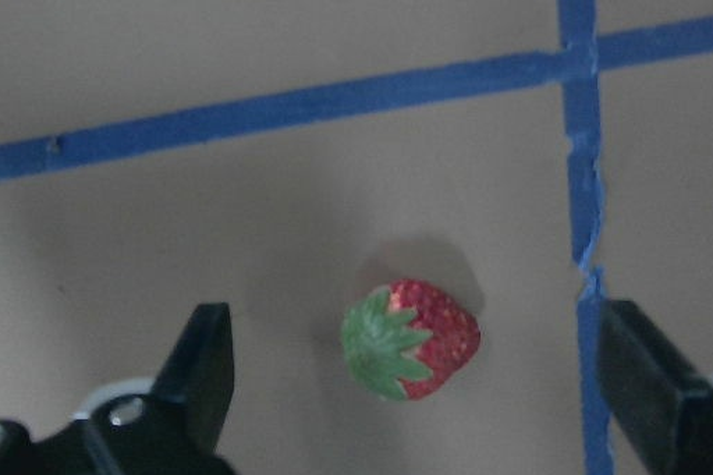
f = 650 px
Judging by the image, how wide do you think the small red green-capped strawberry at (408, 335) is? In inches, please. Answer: about 1.4 inches
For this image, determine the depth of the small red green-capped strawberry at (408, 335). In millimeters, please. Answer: about 176 millimeters
